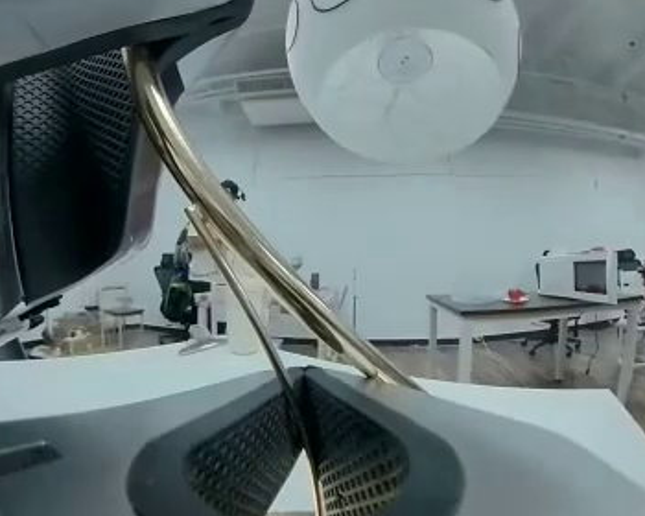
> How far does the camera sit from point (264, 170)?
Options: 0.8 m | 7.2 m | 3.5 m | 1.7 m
3.5 m
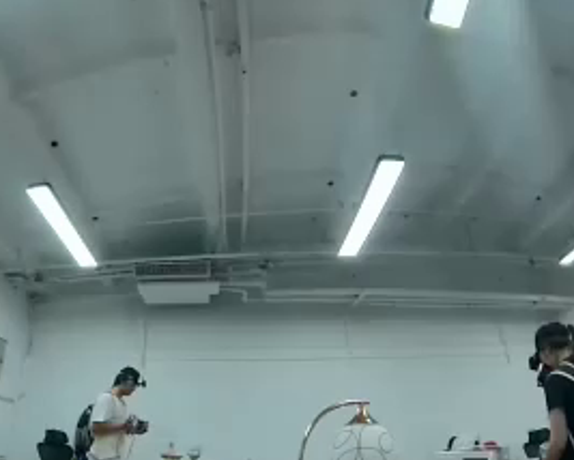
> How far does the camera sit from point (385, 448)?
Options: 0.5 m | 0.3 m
0.5 m
